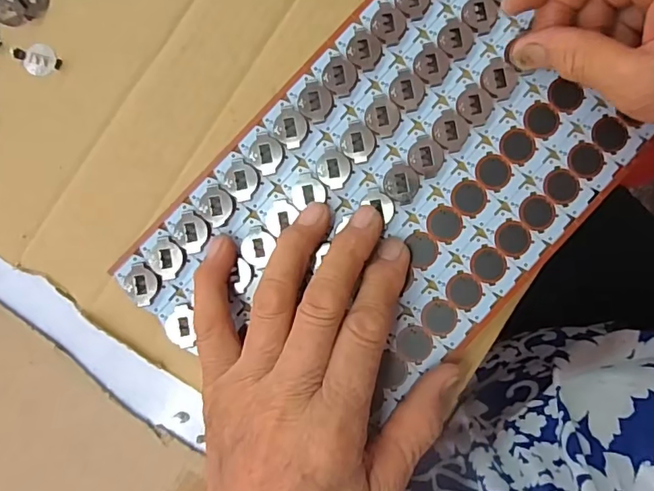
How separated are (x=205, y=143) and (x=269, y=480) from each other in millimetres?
159

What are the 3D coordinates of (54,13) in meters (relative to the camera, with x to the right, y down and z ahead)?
(-0.142, -0.123, 0.266)

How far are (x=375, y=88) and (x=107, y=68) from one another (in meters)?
0.141

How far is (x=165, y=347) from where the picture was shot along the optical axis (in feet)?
0.882

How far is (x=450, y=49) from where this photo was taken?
0.787 ft

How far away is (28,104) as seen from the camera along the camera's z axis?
0.269 meters

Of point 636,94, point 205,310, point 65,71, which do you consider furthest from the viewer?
point 65,71

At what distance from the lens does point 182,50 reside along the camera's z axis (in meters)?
0.257

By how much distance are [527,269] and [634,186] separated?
0.931m

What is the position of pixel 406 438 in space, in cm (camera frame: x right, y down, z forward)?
(3.8, 8.7, 23.6)

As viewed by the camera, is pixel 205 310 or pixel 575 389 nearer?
pixel 205 310

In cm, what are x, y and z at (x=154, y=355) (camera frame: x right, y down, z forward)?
(-8.6, 5.4, 26.8)

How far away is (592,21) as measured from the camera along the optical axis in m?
0.219

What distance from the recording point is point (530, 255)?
0.244 m

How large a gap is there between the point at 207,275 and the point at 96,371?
0.086 metres

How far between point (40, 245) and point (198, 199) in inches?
3.40

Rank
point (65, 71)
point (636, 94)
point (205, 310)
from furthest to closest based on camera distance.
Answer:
point (65, 71)
point (205, 310)
point (636, 94)

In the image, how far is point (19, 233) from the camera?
27.1cm

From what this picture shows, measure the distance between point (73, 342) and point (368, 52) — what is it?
0.212 m

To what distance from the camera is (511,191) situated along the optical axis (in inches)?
9.60

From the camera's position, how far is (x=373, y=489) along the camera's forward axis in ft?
0.750

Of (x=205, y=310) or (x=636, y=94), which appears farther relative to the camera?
(x=205, y=310)

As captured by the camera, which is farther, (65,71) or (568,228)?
(65,71)
